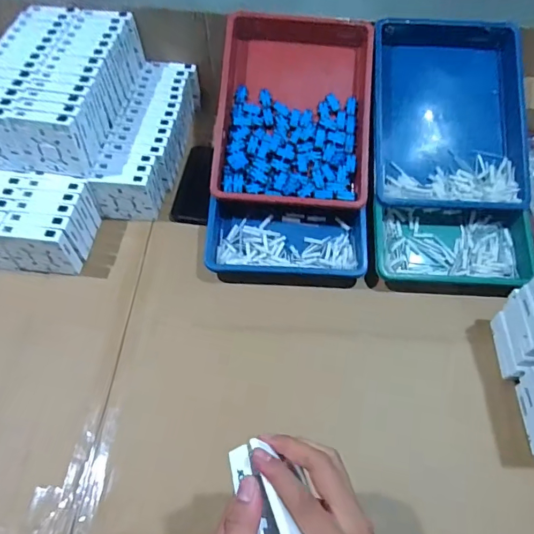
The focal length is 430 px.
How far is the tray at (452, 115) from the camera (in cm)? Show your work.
Edge pixels: (444, 20), (444, 209)
True size ≈ 30.3 cm
Size in the image = 209 − 20 = 189 px
Depth = focal length × true size / size in the image = 430 × 30.3 / 189 = 68.9 cm
